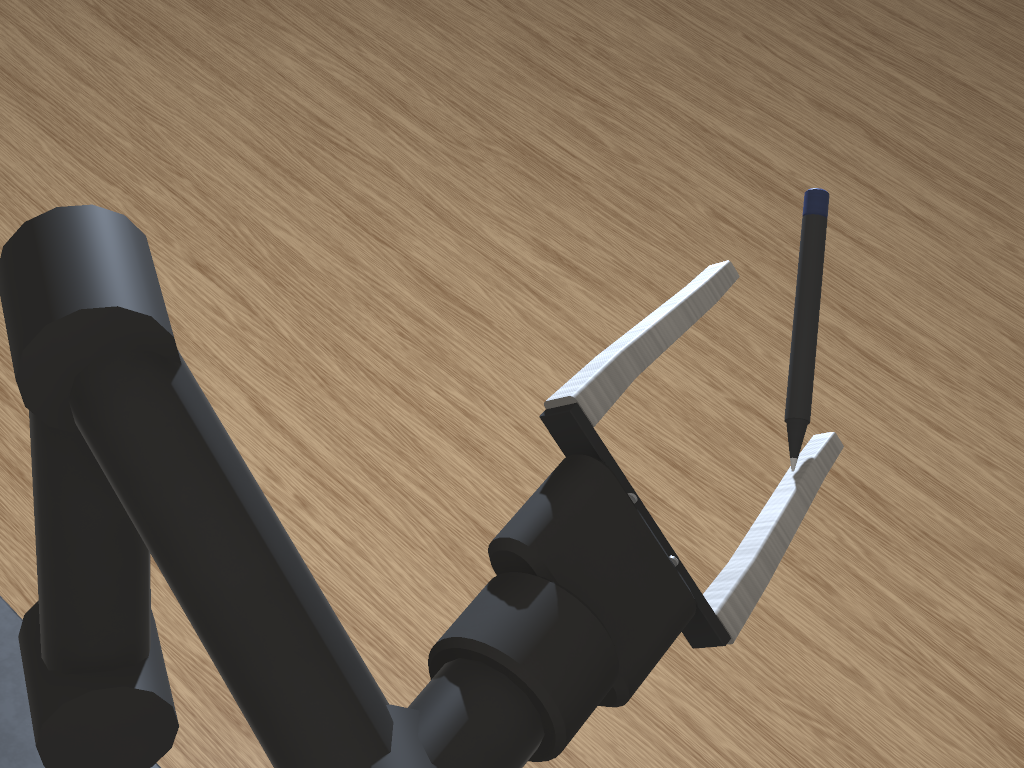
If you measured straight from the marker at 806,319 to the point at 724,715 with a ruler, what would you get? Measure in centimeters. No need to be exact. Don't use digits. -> One hundred fifty-four centimetres
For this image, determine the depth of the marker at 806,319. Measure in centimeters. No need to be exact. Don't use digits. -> Ninety-nine centimetres
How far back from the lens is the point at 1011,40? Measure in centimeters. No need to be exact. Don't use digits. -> Three hundred eighty-eight centimetres
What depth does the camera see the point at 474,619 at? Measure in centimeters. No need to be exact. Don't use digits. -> Eighty-four centimetres
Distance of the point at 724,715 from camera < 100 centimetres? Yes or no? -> No
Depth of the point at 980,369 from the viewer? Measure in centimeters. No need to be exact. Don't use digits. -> Three hundred seven centimetres
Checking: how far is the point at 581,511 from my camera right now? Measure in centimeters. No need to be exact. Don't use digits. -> Eighty-seven centimetres
